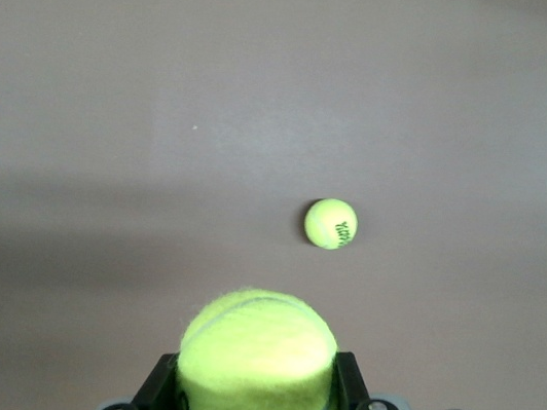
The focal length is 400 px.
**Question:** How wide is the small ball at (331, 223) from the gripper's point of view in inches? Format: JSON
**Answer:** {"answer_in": 2.7}

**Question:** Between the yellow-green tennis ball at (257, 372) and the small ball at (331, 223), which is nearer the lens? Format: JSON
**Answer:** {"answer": "yellow-green tennis ball"}

